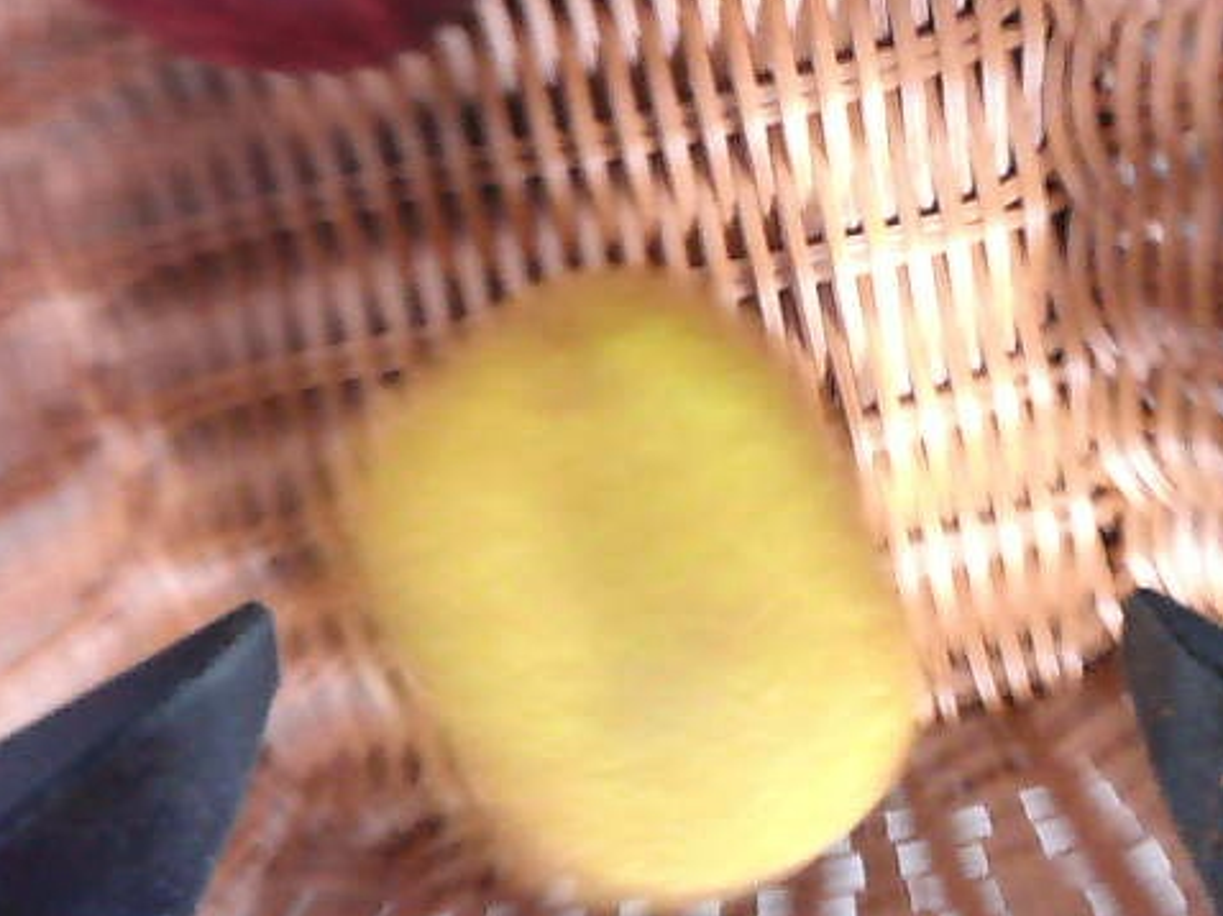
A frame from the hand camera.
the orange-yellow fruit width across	2.1 inches.
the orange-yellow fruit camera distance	4.6 inches.
